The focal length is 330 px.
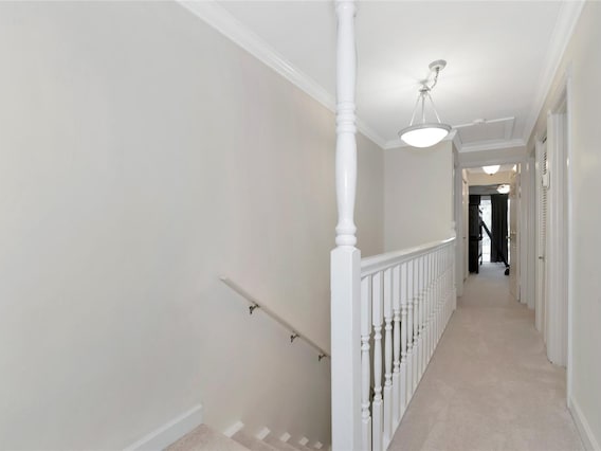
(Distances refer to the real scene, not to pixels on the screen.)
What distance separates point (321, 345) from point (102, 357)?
6.67 ft

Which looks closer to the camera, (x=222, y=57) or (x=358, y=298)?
(x=358, y=298)

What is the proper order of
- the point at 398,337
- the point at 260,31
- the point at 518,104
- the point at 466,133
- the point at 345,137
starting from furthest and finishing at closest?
the point at 466,133
the point at 518,104
the point at 260,31
the point at 398,337
the point at 345,137

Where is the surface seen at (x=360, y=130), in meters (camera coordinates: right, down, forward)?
(0.76, -1.19, 4.10)

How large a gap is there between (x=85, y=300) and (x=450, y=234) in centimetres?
418

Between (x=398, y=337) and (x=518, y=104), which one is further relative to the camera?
(x=518, y=104)

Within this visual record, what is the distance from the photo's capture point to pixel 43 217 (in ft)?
4.11

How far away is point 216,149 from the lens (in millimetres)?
1999

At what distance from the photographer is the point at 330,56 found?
8.17 ft

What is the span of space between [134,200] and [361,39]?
179cm

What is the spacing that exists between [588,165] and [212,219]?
2.04 meters

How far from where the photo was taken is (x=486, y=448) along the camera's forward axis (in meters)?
1.63

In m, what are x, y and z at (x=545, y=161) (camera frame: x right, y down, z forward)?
(2.40, -0.63, 3.13)

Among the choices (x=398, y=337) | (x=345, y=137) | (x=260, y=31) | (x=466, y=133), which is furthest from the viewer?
(x=466, y=133)

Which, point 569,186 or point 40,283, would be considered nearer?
point 40,283

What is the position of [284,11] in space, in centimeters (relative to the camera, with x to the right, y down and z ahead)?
(-10, -129, 197)

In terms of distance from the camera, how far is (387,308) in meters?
1.63

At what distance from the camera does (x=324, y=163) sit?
3.28 metres

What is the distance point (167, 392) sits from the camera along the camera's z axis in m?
1.67

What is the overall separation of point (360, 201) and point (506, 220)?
809 centimetres

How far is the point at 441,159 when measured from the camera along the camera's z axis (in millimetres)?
4540

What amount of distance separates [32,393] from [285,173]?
1.96m

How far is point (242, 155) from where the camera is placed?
220 centimetres
